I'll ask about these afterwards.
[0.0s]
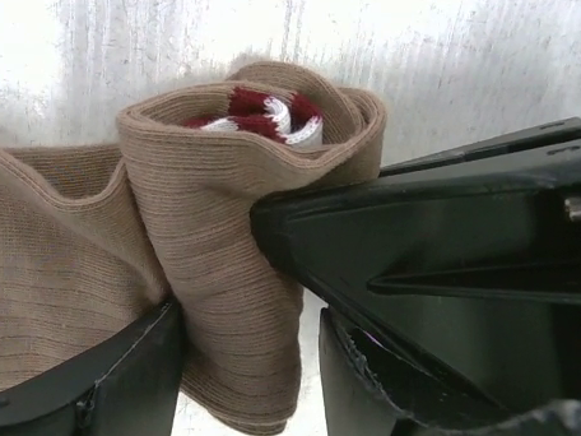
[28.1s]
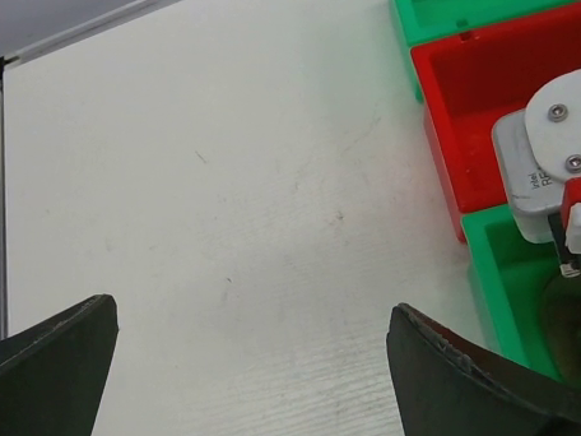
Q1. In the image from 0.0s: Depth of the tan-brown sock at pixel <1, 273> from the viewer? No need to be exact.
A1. Approximately 5 in.

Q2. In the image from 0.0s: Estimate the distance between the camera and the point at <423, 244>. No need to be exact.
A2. Approximately 4 in.

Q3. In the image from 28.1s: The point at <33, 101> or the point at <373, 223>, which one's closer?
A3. The point at <373, 223>.

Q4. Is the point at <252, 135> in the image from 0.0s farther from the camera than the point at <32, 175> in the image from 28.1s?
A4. No.

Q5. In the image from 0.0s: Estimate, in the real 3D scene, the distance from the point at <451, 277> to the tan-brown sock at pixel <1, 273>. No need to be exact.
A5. Approximately 4 in.

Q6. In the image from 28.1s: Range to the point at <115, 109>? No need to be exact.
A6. Approximately 19 in.

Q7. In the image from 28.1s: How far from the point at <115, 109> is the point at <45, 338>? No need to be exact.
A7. Approximately 16 in.

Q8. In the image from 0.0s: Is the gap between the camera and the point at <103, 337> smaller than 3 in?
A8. No.

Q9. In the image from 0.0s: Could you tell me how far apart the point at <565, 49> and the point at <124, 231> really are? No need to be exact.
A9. Approximately 6 in.

